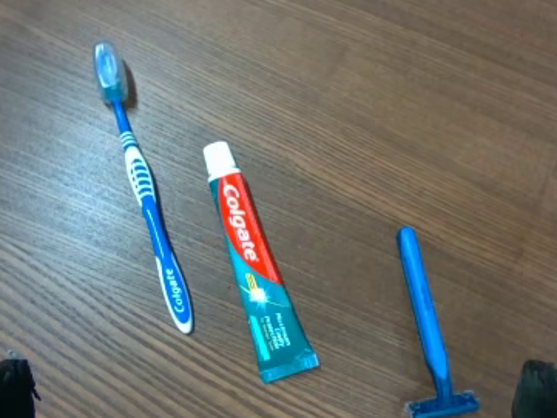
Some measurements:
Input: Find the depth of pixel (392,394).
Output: 29.8 centimetres
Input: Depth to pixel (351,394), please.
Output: 29.6 centimetres
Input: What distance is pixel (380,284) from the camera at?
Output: 31.3 centimetres
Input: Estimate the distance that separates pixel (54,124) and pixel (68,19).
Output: 7.7 centimetres
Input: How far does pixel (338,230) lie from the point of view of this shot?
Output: 31.9 centimetres
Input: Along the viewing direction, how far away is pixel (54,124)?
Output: 32.0 centimetres
